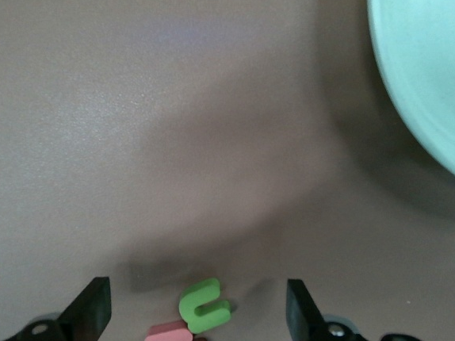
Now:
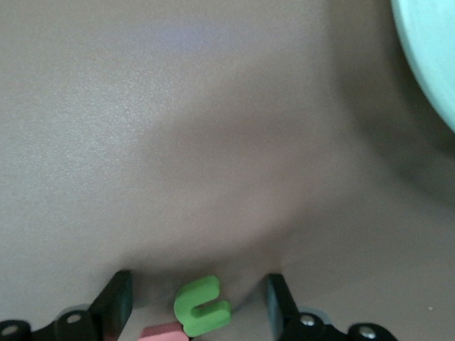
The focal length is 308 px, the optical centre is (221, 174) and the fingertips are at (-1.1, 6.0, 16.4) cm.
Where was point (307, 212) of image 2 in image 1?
[292, 207]
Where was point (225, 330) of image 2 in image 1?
[225, 326]
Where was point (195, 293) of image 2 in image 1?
[198, 294]
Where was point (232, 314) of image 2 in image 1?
[232, 312]
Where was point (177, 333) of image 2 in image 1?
[182, 330]
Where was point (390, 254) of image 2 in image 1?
[371, 252]
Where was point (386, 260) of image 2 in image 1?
[368, 258]
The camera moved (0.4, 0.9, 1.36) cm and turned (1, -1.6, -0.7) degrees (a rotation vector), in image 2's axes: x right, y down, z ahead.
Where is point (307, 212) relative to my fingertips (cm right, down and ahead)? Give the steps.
Match in image 1: (292, 207)
Lens distortion: small
Corrected for the turn = (292, 207) rotated by (-1, 1.6, 0.7) degrees = (301, 214)
Shift in x = 301 − 307 = -6 px, too small to triangulate
Depth by eye ≈ 14.4 cm
Right of the camera = (x − centre x) × depth ÷ focal length = (307 − 221) × 14.4 ÷ 308 = 4.0 cm
Down from the camera = (y − centre y) × depth ÷ focal length = (212 − 174) × 14.4 ÷ 308 = 1.8 cm
Offset = (right, down, depth) − fingertips = (4.0, 1.8, 14.4) − (-1.1, 6.0, 16.4) = (5.1, -4.2, -2.0) cm
Between the fingers? no
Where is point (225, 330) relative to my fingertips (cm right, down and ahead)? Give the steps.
Match in image 1: (225, 326)
Lens distortion: small
Corrected for the turn = (225, 326) rotated by (-1, 1.6, 0.7) degrees = (232, 333)
Shift in x = 232 − 225 = 7 px, too small to triangulate
Depth by eye ≈ 15.5 cm
Right of the camera = (x − centre x) × depth ÷ focal length = (225 − 221) × 15.5 ÷ 308 = 0.2 cm
Down from the camera = (y − centre y) × depth ÷ focal length = (330 − 174) × 15.5 ÷ 308 = 7.9 cm
Offset = (right, down, depth) − fingertips = (0.2, 7.9, 15.5) − (-1.1, 6.0, 16.4) = (1.3, 1.9, -0.9) cm
Between the fingers? no
